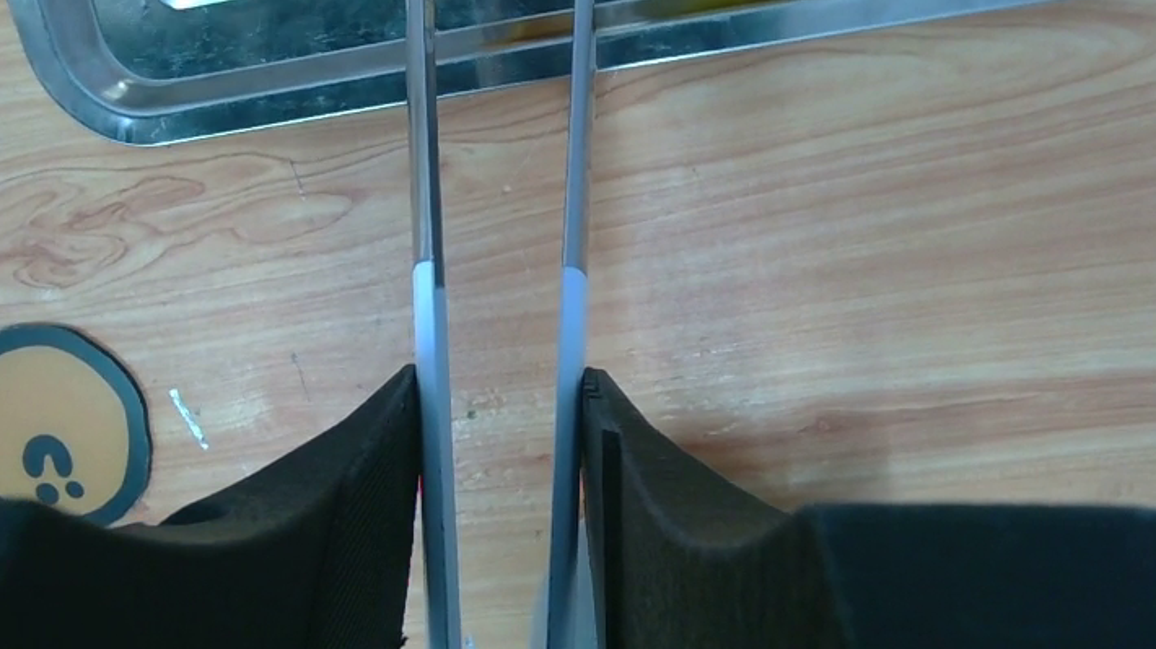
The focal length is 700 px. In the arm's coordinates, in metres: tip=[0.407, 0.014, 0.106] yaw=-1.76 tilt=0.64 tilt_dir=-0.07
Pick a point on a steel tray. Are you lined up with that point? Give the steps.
Steel tray: at (95, 70)
Where the gripper would land if it went straight down: (540, 291)
Offset right in the image ≈ -0.143 m
Offset up in the image ≈ 0.071 m
Image right, in the arm's axes = (cos(yaw), sin(yaw)) = (cos(-1.76), sin(-1.76)) = (-0.188, -0.982)
Image up, in the arm's axes = (-sin(yaw), cos(yaw)) = (0.982, -0.188)
Move = offset right × image right + offset up × image up = -0.143 × (-0.188, -0.982) + 0.071 × (0.982, -0.188) = (0.097, 0.127) m
Target = tip + move = (0.407, 0.014) + (0.097, 0.127) = (0.504, 0.141) m
Length of the move = √(0.097² + 0.127²) = 0.160 m
Lined up (within 0.02 m)? 0.160 ≥ 0.02, so no
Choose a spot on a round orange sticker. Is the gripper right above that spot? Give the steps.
Round orange sticker: at (48, 422)
Where the gripper would land if it went straight down: (540, 291)
Offset right in the image ≈ -0.190 m
Offset up in the image ≈ -0.057 m
Image right, in the arm's axes = (cos(yaw), sin(yaw)) = (cos(-1.76), sin(-1.76)) = (-0.188, -0.982)
Image up, in the arm's axes = (-sin(yaw), cos(yaw)) = (0.982, -0.188)
Move = offset right × image right + offset up × image up = -0.190 × (-0.188, -0.982) + (-0.057) × (0.982, -0.188) = (-0.020, 0.197) m
Target = tip + move = (0.407, 0.014) + (-0.020, 0.197) = (0.387, 0.211) m
Length of the move = √((-0.020)² + 0.197²) = 0.198 m
Lined up (within 0.02 m)? 0.198 ≥ 0.02, so no
